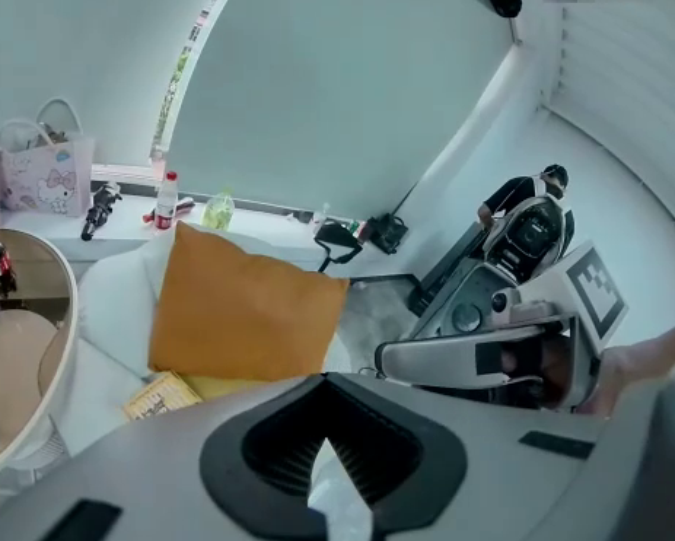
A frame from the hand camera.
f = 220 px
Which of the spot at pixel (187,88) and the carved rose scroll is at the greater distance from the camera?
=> Not in frame.
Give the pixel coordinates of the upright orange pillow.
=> (245,308)
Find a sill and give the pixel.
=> (136,222)
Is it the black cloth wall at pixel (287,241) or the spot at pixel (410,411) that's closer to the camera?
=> Not in frame.
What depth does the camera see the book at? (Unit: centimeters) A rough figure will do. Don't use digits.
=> Thirty-seven centimetres.
